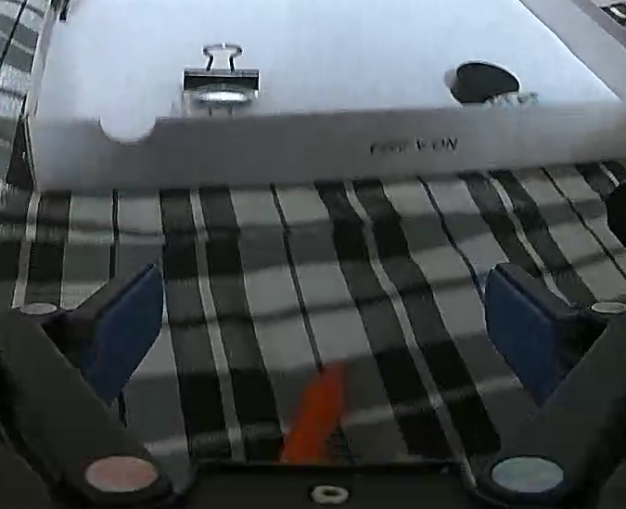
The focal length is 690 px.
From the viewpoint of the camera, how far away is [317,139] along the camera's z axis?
25.8 cm

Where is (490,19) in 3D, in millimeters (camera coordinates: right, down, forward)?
(112, -145, 406)

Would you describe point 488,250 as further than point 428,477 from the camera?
Yes

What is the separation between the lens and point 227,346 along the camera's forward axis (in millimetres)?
213

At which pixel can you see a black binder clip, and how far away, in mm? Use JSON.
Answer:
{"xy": [222, 81], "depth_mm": 292}

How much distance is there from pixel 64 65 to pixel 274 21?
124 millimetres

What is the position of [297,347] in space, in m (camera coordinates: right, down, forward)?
(-0.005, 0.029, 0.218)

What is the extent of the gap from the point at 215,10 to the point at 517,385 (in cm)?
26.3

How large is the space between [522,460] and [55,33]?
0.310 meters

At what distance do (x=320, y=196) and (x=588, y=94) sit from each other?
0.593 feet

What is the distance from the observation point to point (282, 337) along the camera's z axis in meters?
0.220

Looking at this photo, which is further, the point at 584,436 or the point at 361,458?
the point at 361,458

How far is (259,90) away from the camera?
315 millimetres

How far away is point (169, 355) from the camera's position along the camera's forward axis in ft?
0.676

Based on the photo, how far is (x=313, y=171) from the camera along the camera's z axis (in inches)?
10.53

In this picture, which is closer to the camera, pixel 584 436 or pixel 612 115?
pixel 584 436

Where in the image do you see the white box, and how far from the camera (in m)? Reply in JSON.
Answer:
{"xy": [565, 29], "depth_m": 0.391}

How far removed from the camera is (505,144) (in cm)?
28.1

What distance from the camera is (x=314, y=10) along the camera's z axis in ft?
1.250
